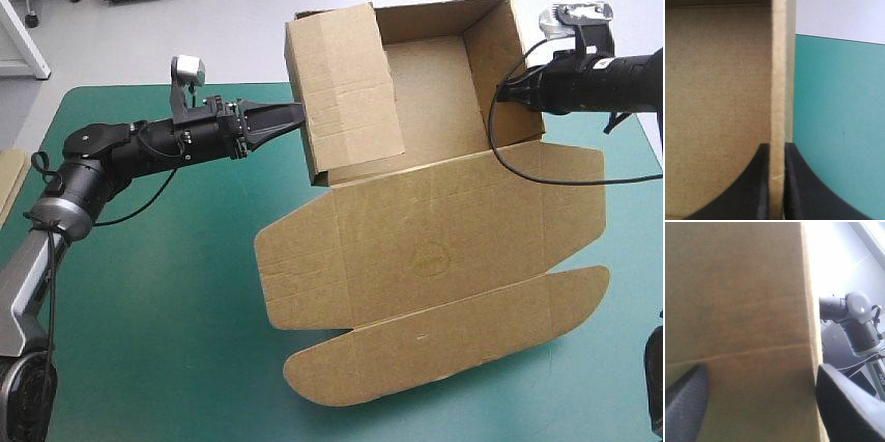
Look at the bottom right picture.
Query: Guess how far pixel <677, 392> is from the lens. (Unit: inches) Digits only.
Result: 3.4
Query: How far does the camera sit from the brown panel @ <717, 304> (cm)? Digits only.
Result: 10.9
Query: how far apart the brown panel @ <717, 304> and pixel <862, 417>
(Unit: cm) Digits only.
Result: 7.6
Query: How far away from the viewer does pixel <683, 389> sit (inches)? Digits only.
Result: 3.5
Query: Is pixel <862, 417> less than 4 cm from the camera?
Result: No.
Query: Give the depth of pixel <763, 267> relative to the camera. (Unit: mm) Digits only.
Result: 104
